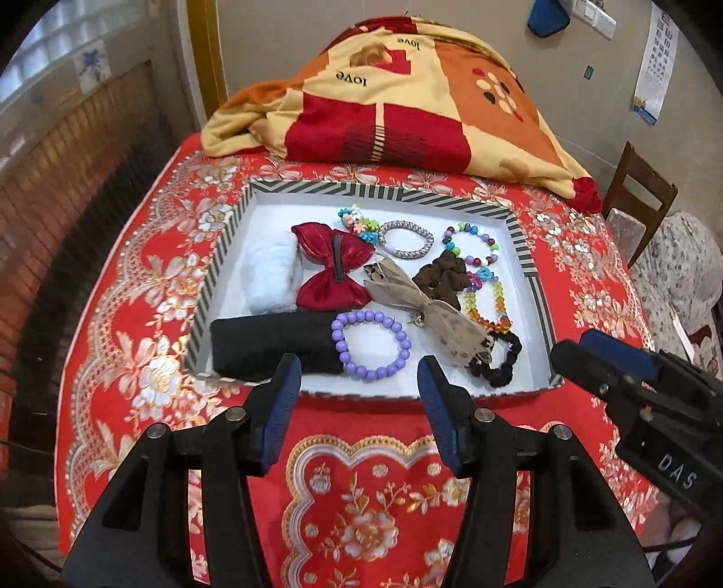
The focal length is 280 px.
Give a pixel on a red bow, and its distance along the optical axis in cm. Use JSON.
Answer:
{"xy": [332, 271], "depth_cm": 25.2}

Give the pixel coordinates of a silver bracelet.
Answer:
(405, 239)

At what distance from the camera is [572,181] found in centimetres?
39.4

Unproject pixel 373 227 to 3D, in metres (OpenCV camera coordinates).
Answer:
(0.017, -0.076, 0.300)

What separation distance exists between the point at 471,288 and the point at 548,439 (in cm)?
22.9

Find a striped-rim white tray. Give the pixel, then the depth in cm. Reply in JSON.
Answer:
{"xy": [525, 254], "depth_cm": 28.0}

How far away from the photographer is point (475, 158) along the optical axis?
0.36 m

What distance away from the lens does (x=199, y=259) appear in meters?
0.28

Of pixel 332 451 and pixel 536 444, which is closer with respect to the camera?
pixel 536 444

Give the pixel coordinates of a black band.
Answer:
(275, 346)

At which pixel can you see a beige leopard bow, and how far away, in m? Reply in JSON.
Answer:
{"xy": [429, 311], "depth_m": 0.231}

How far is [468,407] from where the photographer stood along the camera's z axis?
0.08m

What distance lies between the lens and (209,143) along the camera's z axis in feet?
1.19

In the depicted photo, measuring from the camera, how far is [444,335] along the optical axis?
0.23 metres

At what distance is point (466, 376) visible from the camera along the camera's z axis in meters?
0.23

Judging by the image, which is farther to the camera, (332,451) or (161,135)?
(161,135)

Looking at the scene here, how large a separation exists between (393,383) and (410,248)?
151mm

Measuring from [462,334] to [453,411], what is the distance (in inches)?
5.79

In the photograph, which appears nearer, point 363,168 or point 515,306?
point 515,306

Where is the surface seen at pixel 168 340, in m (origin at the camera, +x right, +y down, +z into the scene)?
(-0.187, 0.043, 0.228)

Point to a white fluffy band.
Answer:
(270, 276)

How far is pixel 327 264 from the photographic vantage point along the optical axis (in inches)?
10.23
